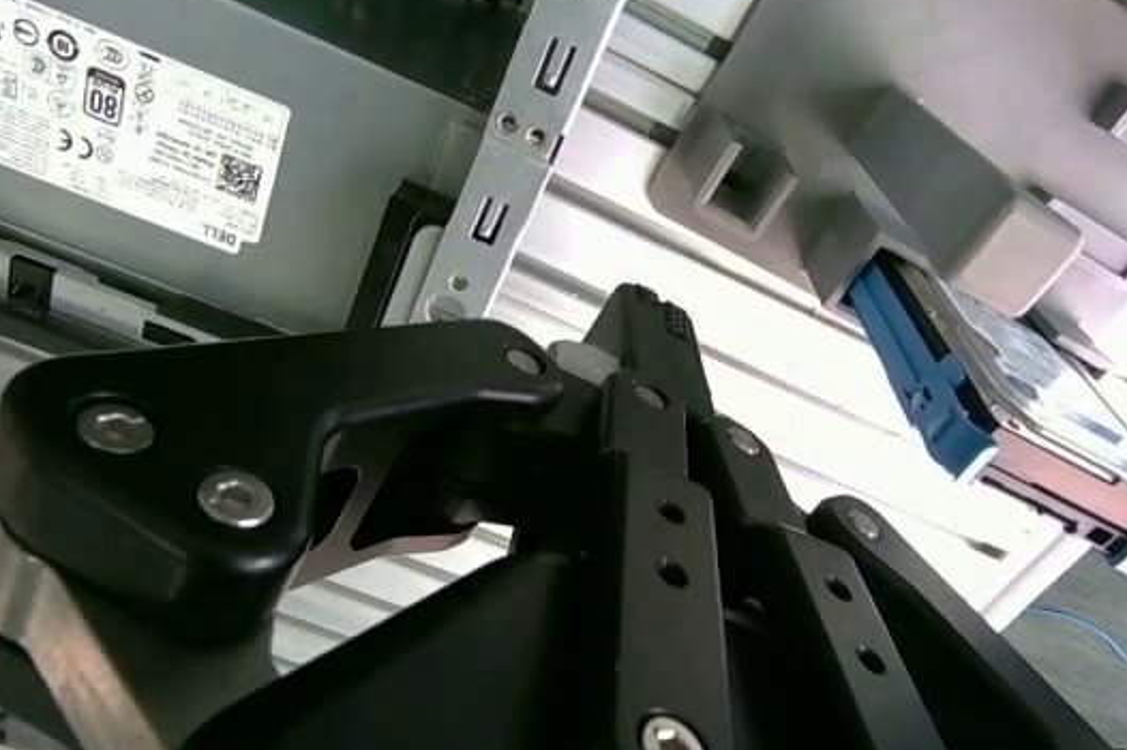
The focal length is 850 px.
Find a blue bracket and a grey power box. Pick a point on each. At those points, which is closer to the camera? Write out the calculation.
Blue bracket: at (926, 380), depth ≈ 26.9 cm
Grey power box: at (178, 86), depth ≈ 19.7 cm
Comparison: 19.7 < 26.9
Answer: grey power box
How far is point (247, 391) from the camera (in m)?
0.088
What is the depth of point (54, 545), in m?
0.072
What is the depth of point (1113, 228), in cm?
35.9
